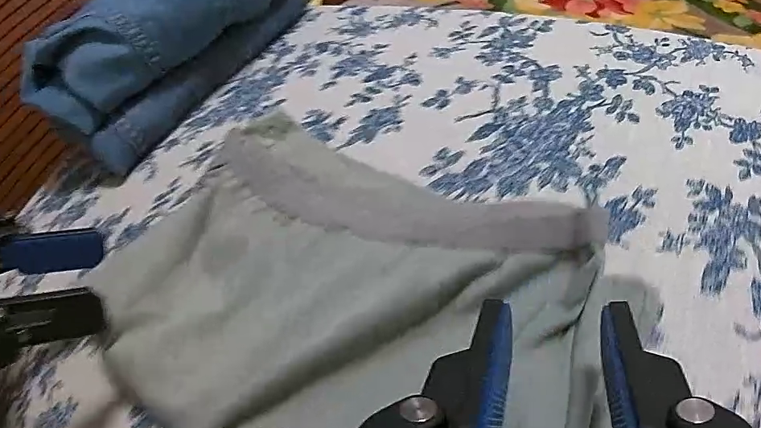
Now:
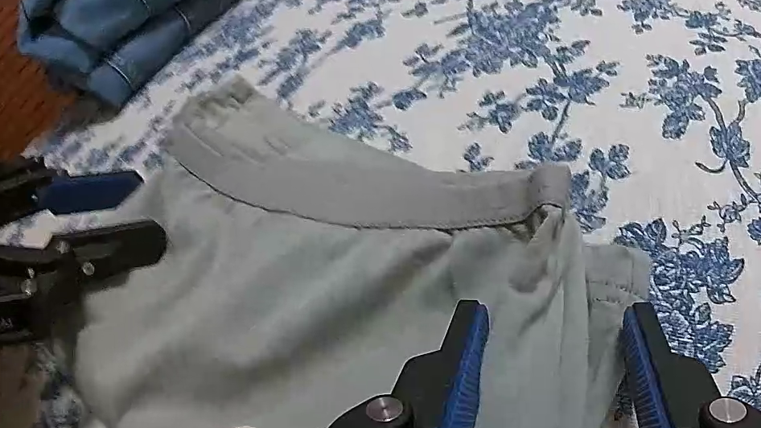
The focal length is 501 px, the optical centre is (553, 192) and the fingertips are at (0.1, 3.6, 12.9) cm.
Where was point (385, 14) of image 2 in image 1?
[404, 99]
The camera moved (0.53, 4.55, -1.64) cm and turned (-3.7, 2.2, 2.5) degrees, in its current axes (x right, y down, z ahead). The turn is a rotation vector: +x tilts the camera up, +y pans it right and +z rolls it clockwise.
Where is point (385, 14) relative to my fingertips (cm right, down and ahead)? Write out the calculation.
Match in image 1: (404, 99)
Lens distortion: too large to triangulate
Estimated depth ≈ 29.0 cm
Right of the camera ≈ -10.6 cm
Down from the camera ≈ -11.3 cm
Offset = (right, down, depth) - fingertips = (-10.6, -11.3, 29.0) - (0.1, 3.6, 12.9) = (-10.7, -14.9, 16.1) cm
Between the fingers? no
